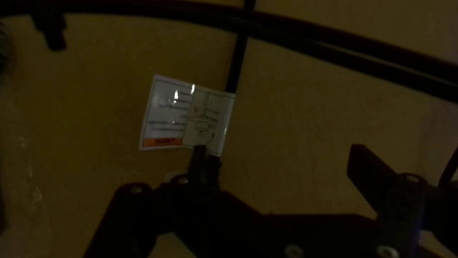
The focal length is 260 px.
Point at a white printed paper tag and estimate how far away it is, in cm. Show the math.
Pixel: (187, 116)
Endpoints: (146, 111), (227, 129)
Apparent span = √((227 − 146)² + (129 − 111)²) = 83 px
True span ≈ 5.8 cm
Depth = focal length × true span / apparent span = 260 × 5.8 / 83 = 18.2 cm
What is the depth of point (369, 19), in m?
0.210
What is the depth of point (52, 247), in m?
0.176
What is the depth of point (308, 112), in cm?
20.9
